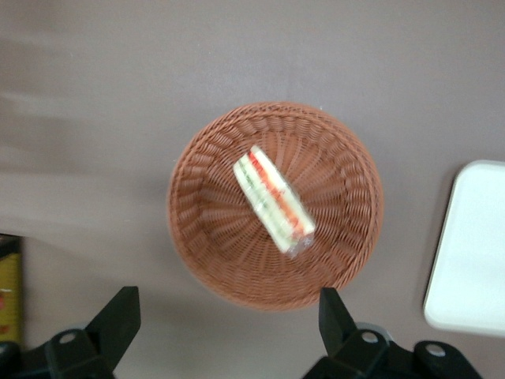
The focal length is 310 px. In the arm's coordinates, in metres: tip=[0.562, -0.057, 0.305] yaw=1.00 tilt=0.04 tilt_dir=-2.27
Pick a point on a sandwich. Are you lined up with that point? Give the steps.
Sandwich: pixel (273, 200)
Spot straight below the gripper: (251, 207)
Offset right in the image ~ 0.027 m
Offset up in the image ~ 0.011 m
Image right, in the arm's axes = (cos(yaw), sin(yaw)) = (cos(1.00), sin(1.00)) = (0.540, 0.841)
Image up, in the arm's axes = (-sin(yaw), cos(yaw)) = (-0.841, 0.540)
Move = offset right * image right + offset up * image up = 0.027 * (0.540, 0.841) + 0.011 * (-0.841, 0.540) = (0.005, 0.029) m
Goal = tip + move = (0.562, -0.057) + (0.005, 0.029) = (0.567, -0.028) m
Length of the move = sqrt(0.005**2 + 0.029**2) = 0.029 m
Lined up (within 0.02 m)? 0.029 >= 0.02, so no
